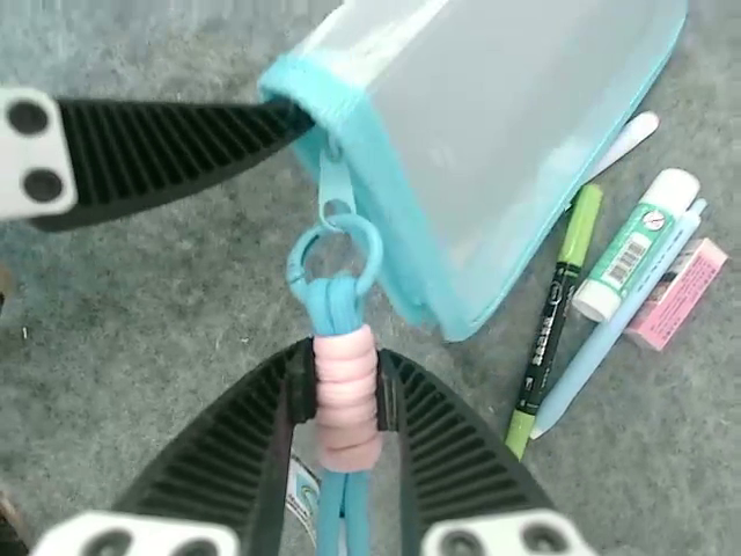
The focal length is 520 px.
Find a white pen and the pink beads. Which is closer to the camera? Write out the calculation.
White pen: pixel (625, 139), depth ≈ 26.0 cm
Pink beads: pixel (344, 400), depth ≈ 11.9 cm
Comparison: 11.9 < 26.0
Closer: pink beads
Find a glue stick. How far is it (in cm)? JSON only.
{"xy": [631, 248], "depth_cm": 25.3}
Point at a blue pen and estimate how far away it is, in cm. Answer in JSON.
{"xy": [602, 349], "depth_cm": 25.8}
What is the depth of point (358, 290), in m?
0.121
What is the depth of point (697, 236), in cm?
27.2
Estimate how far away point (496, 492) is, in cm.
8.3
